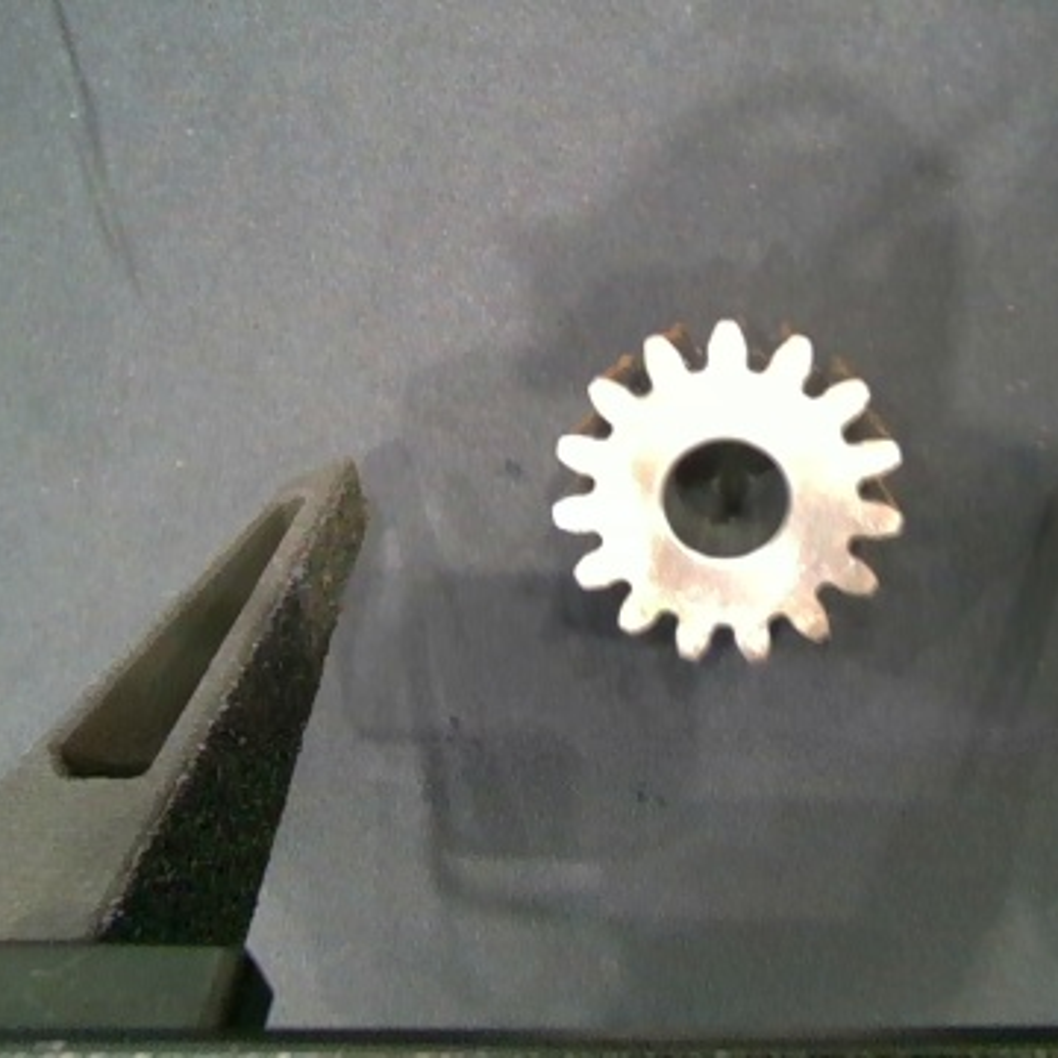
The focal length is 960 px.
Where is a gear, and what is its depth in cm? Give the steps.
Location: (724, 412)
Endpoints: (727, 321), (727, 624)
Apparent size = 624 - 321 = 303 px
Physical size ≈ 3.6 cm
Distance = focal length * physical size / apparent size = 960 * 3.6 / 303 = 11.4 cm
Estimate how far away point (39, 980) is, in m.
0.062
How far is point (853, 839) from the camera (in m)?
0.153
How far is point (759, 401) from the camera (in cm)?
10.9
